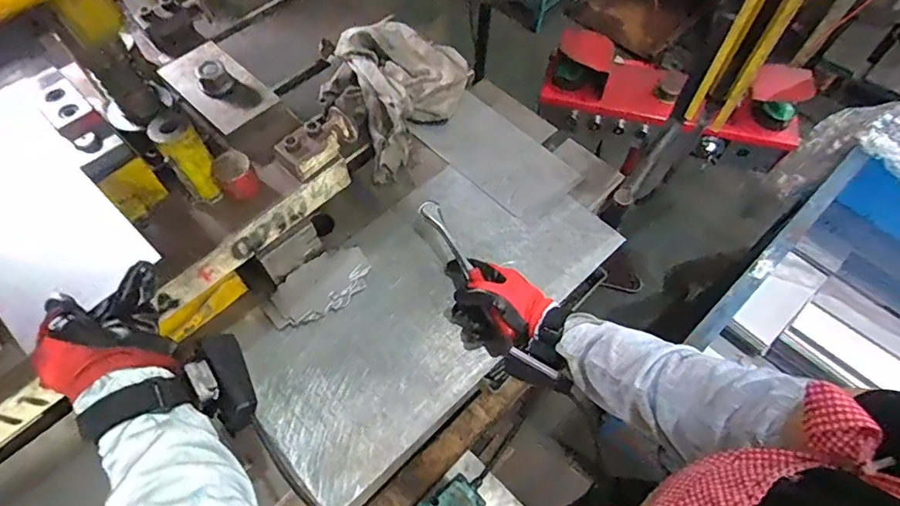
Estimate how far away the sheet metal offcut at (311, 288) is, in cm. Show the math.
Opposite edges: (267, 317), (368, 260)
True size ~ 14.7 cm
Size in the image = sqrt((368 - 267)**2 + (317 - 260)**2) = 116 px
Focal length ~ 520 px
Distance from the camera = focal length * true size / size in the image = 520 * 14.7 / 116 = 65.9 cm
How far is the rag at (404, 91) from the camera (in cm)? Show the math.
Opposite edges: (473, 73), (373, 179)
True size ~ 22.3 cm
Size in the image = sqrt((473 - 373)**2 + (179 - 73)**2) = 146 px
Distance from the camera = focal length * true size / size in the image = 520 * 22.3 / 146 = 79.4 cm
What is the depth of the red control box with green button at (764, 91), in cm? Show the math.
Opposite edges: (782, 64), (756, 146)
True size ~ 18.5 cm
Size in the image = sqrt((782 - 756)**2 + (146 - 64)**2) = 86 px
Distance from the camera = focal length * true size / size in the image = 520 * 18.5 / 86 = 111.9 cm
